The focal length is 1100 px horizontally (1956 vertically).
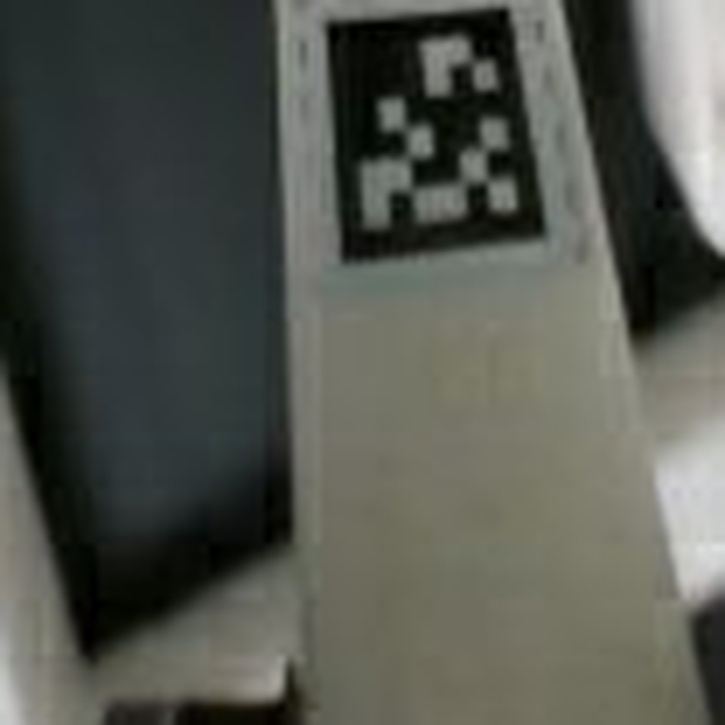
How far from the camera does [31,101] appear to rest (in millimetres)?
226

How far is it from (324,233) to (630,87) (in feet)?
0.499

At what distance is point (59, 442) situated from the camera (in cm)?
24.5

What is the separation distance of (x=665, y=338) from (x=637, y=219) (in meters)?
0.017

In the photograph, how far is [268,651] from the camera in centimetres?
24.0

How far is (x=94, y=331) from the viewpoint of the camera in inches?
9.40

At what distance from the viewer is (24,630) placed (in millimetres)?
234

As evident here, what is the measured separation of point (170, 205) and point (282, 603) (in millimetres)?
54

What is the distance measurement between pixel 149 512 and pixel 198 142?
5.0cm

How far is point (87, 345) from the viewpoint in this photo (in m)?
0.240

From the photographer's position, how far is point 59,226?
0.233 metres

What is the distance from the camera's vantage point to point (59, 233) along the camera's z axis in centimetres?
23.3

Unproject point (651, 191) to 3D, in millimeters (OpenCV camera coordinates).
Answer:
(63, -21, 234)

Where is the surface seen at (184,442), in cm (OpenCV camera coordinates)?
(-3.9, 1.0, 24.6)

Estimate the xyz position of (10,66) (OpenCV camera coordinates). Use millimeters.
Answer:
(-70, -33, 224)

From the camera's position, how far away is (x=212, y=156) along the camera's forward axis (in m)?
0.230
